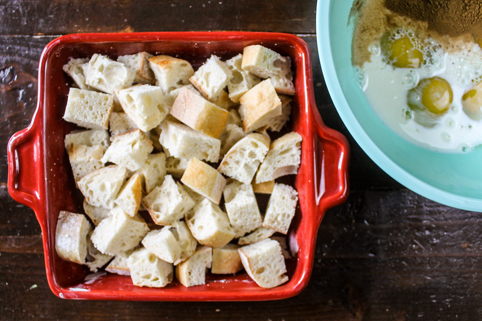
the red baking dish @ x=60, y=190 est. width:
28.8 cm
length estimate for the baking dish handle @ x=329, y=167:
9.4 cm
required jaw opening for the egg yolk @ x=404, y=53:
3.1 cm
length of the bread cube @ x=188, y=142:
5.3 cm
